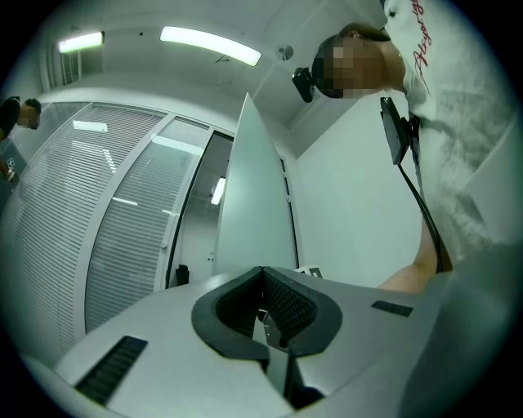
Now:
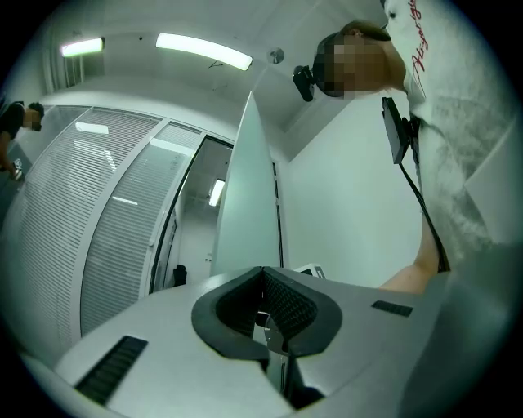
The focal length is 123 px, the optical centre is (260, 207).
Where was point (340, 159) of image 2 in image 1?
[350, 158]
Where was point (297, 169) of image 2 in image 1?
[305, 167]
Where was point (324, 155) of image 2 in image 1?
[333, 153]
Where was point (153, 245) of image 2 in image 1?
[166, 247]
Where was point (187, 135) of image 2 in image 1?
[194, 132]
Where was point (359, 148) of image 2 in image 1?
[369, 148]
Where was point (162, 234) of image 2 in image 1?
[175, 236]
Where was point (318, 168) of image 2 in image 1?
[327, 166]
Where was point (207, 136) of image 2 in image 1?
[215, 132]
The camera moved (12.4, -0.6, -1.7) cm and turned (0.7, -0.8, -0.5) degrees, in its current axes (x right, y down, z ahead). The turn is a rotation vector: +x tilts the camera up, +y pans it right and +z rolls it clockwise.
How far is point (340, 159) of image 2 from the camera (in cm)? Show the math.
In image 1: (350, 158)
Lens distortion: too large to triangulate
Depth ~ 96.1 cm
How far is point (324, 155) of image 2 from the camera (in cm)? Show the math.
In image 1: (333, 153)
Lens distortion: too large to triangulate
Depth ~ 113.2 cm
